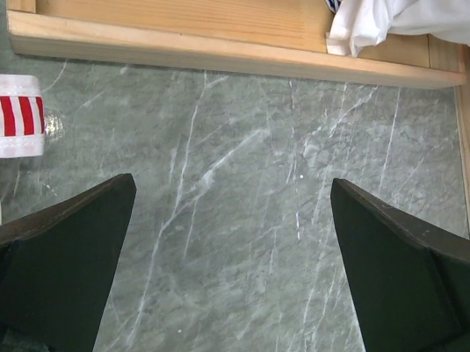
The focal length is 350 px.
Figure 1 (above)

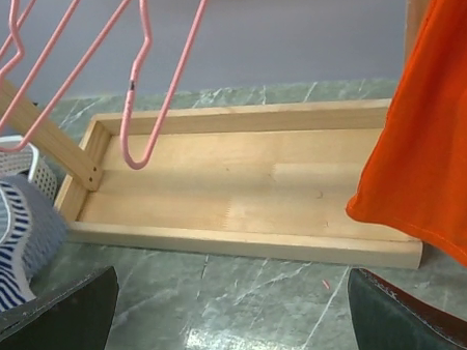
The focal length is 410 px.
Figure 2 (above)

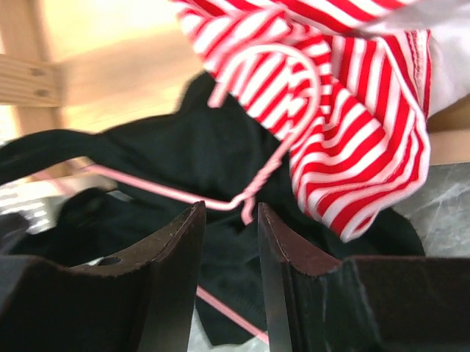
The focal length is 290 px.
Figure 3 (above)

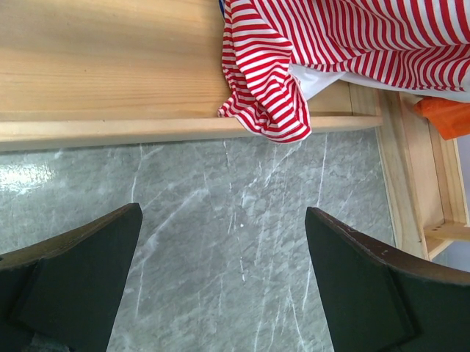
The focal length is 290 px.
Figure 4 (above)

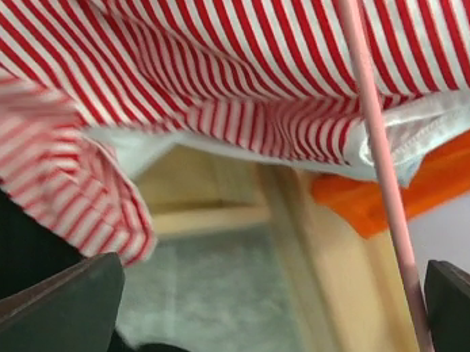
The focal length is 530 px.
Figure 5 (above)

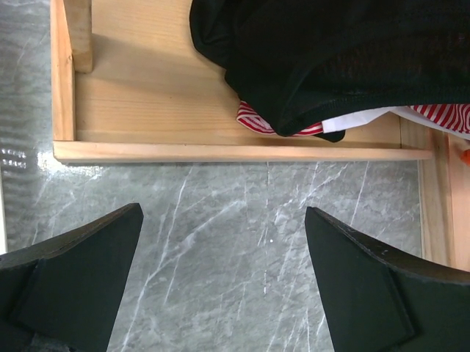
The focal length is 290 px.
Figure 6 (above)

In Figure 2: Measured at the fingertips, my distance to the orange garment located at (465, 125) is 20.3 cm.
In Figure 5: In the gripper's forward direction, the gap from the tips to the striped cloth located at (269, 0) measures 16.4 cm.
